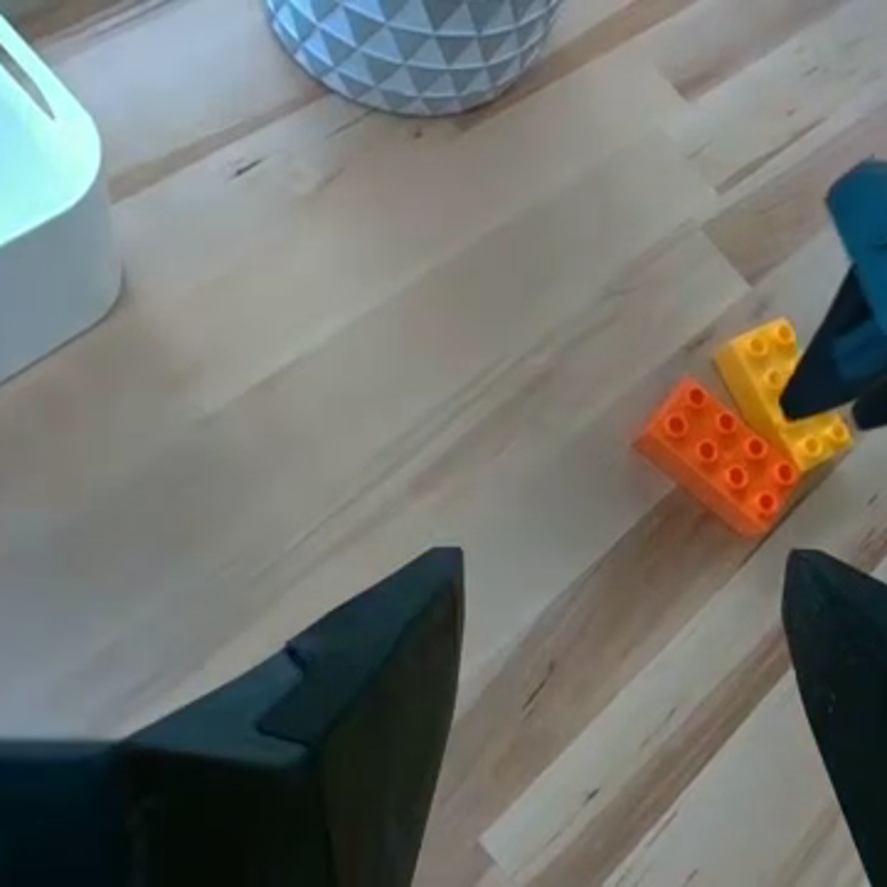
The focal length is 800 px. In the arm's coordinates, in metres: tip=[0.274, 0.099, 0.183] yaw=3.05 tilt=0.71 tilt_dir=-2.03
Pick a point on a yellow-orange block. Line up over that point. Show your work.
Yellow-orange block: pixel (760, 358)
Spot straight below the gripper: (436, 661)
Error right in the image ≈ 0.129 m
Error up in the image ≈ 0.125 m
Image right, in the arm's axes = (cos(yaw), sin(yaw)) = (cos(3.05), sin(3.05)) = (-0.996, 0.091)
Image up, in the arm's axes = (-sin(yaw), cos(yaw)) = (-0.091, -0.996)
Move = error right * image right + error up * image up = 0.129 * (-0.996, 0.091) + 0.125 * (-0.091, -0.996) = (-0.140, -0.113) m
Goal = tip + move = (0.274, 0.099) + (-0.140, -0.113) = (0.134, -0.014) m
Length of the move = sqrt((-0.140)^2 + (-0.113)^2) = 0.180 m
Lined up before moving (within 0.02 m)? 0.180 >= 0.02, so no
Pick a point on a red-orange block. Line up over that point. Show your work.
Red-orange block: pixel (703, 447)
Spot straight below the gripper: (436, 661)
Error right in the image ≈ 0.101 m
Error up in the image ≈ 0.084 m
Image right, in the arm's axes = (cos(yaw), sin(yaw)) = (cos(3.05), sin(3.05)) = (-0.996, 0.091)
Image up, in the arm's axes = (-sin(yaw), cos(yaw)) = (-0.091, -0.996)
Move = error right * image right + error up * image up = 0.101 * (-0.996, 0.091) + 0.084 * (-0.091, -0.996) = (-0.108, -0.074) m
Goal = tip + move = (0.274, 0.099) + (-0.108, -0.074) = (0.166, 0.025) m
Length of the move = sqrt((-0.108)^2 + (-0.074)^2) = 0.131 m
Lined up before moving (within 0.02 m)? 0.131 >= 0.02, so no
